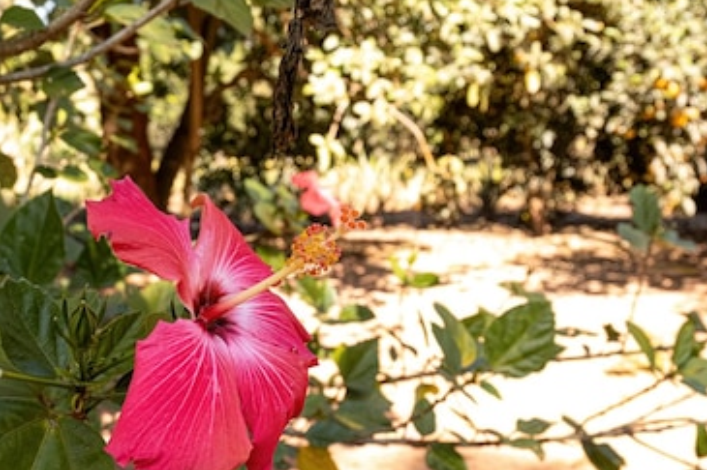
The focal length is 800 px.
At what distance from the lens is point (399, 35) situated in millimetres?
3485

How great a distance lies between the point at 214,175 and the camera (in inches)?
224

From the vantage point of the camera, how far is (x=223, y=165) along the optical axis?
252 inches

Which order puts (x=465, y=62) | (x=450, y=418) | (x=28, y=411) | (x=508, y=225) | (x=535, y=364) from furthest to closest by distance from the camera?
1. (x=508, y=225)
2. (x=465, y=62)
3. (x=450, y=418)
4. (x=535, y=364)
5. (x=28, y=411)

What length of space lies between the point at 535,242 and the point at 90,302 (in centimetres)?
699

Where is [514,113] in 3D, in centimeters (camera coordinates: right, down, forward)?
(113, -86, 593)

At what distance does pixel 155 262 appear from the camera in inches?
18.6

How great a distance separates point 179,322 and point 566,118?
19.3ft

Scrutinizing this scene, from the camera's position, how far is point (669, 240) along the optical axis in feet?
4.79

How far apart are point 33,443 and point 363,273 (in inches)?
207

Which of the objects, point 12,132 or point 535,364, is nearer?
point 535,364

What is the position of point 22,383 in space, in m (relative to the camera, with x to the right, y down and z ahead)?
(-0.20, 0.09, 0.46)

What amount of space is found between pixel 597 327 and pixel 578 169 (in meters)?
3.03

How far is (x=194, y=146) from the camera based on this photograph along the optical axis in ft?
14.8

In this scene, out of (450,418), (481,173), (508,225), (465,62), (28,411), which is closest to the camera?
(28,411)

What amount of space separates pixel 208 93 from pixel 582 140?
3.01 m

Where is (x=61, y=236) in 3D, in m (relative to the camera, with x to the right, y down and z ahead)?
(-0.26, 0.00, 0.69)

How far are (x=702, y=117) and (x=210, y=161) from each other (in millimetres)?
3241

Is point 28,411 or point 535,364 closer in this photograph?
point 28,411

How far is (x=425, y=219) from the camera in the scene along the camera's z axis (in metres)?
8.84

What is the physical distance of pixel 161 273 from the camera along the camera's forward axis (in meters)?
0.47

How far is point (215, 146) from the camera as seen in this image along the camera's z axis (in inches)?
229

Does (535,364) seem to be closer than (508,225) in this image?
Yes
